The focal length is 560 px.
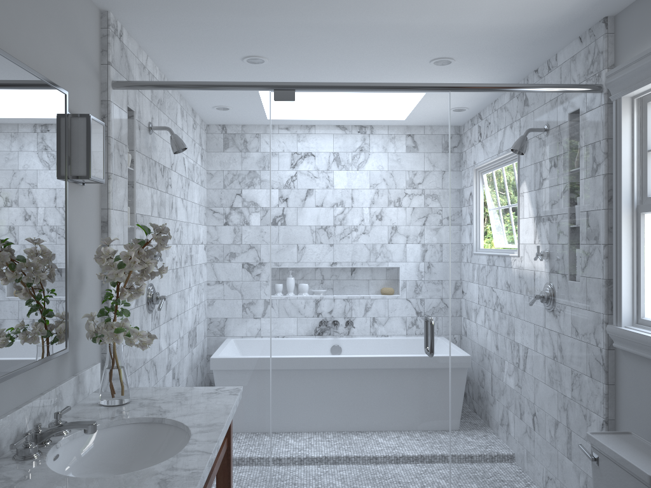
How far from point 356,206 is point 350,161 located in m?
0.69

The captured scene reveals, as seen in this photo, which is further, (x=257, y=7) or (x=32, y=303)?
(x=257, y=7)

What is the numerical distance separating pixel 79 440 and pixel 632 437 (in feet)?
6.88

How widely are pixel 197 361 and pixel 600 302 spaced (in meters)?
4.12

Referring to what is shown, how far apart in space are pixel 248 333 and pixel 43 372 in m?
4.61

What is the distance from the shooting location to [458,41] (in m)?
2.92

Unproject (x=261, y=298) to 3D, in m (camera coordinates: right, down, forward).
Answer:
(-0.76, 0.64, 6.68)

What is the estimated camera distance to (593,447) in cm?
227

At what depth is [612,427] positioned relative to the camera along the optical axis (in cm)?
260

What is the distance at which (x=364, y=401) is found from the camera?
18.0 feet

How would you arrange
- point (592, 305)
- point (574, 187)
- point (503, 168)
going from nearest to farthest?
point (592, 305)
point (574, 187)
point (503, 168)

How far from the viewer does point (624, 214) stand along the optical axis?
8.17ft

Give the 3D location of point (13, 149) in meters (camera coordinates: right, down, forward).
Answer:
(-0.95, -0.29, 1.72)

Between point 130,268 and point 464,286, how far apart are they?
5278 mm

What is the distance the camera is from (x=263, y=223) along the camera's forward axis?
23.3 ft

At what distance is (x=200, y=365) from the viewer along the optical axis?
20.6ft

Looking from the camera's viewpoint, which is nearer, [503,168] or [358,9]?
[358,9]

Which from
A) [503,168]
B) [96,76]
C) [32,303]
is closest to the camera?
[32,303]

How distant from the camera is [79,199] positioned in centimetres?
229

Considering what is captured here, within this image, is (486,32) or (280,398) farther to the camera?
(280,398)

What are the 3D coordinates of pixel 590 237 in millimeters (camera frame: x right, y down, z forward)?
(2576, -65, 5484)

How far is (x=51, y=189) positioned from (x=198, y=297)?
460cm

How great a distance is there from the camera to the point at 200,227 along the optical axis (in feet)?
22.8
